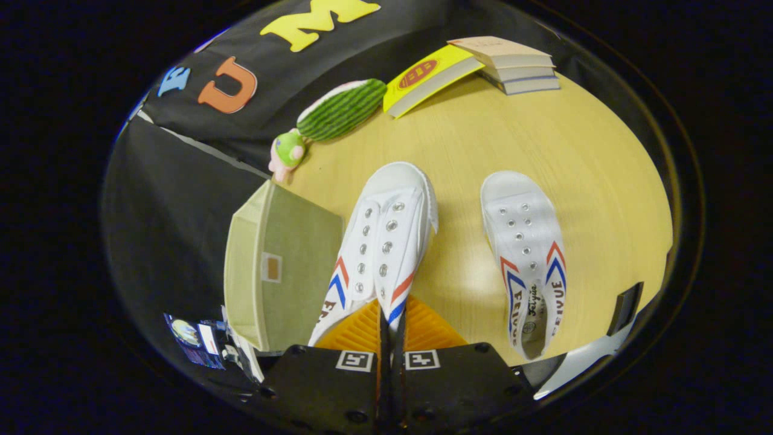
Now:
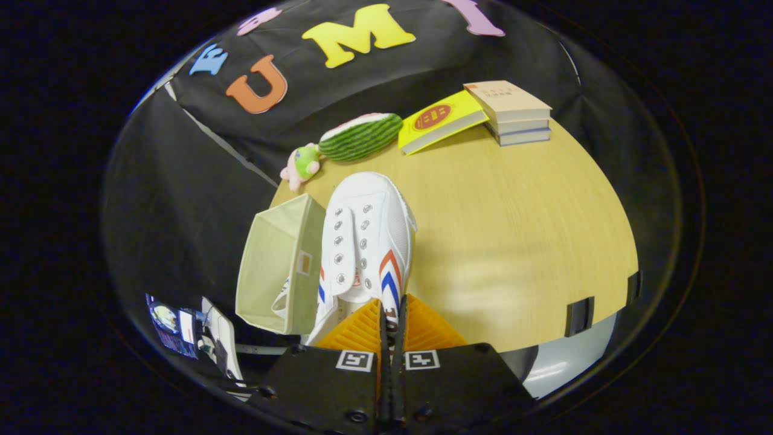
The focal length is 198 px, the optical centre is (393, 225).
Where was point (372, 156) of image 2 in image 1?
[358, 128]
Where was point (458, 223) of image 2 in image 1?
[471, 191]
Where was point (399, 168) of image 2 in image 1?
[389, 135]
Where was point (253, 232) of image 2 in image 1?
[232, 234]
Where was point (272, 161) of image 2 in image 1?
[262, 155]
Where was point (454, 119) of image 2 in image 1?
[443, 69]
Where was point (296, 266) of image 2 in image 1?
[261, 272]
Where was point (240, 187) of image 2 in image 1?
[235, 188]
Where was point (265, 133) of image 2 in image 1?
[247, 129]
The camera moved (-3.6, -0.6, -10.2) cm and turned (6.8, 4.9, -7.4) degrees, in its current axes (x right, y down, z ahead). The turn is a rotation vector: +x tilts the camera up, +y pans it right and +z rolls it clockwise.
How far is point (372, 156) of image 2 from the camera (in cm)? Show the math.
Match in image 1: (358, 128)
Lens distortion: too large to triangulate
Depth by eye: about 62.0 cm
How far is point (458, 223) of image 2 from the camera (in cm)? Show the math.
Match in image 1: (471, 191)
Lens distortion: small
Corrected for the turn = (471, 191) rotated by (-6.8, -4.9, 7.4) degrees = (453, 224)
Shift in x = 453 - 458 = -5 px, too small to triangulate
Depth by eye: about 39.0 cm
